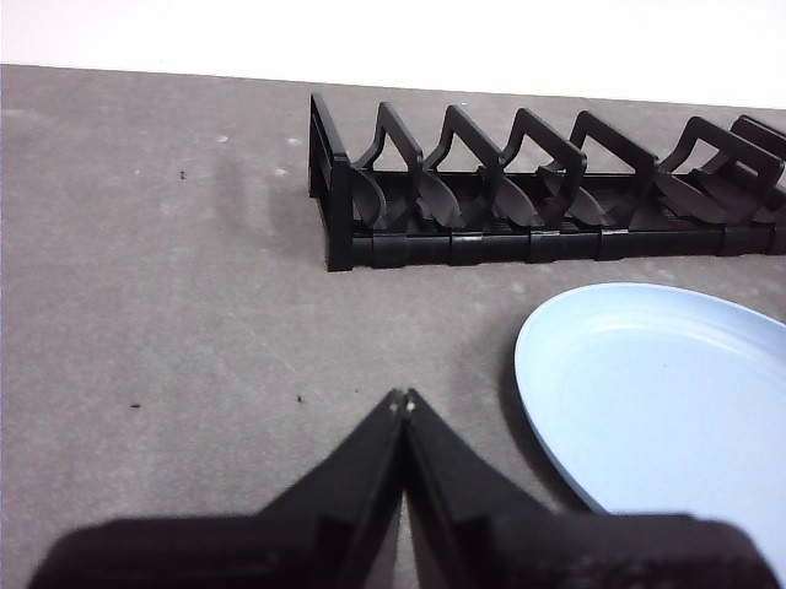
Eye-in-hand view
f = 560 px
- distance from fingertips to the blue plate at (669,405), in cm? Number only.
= 21.4
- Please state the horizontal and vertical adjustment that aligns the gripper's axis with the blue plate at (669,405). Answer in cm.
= 13.9 to the right, then 8.4 down
